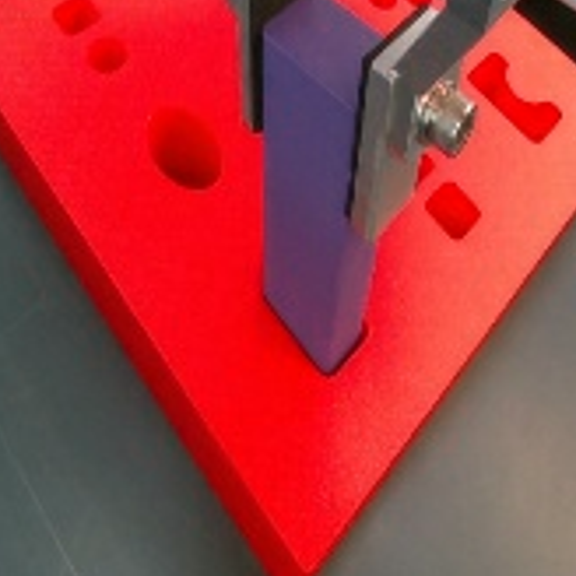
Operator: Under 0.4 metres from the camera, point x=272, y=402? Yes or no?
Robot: yes
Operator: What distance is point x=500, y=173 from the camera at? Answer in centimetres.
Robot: 23 centimetres from the camera.
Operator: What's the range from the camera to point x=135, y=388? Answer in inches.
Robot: Depth: 9 inches.
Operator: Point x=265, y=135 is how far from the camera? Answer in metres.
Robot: 0.15 metres.
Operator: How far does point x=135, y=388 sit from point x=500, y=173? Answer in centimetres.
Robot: Approximately 17 centimetres.
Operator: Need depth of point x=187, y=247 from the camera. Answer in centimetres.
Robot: Looks like 20 centimetres.
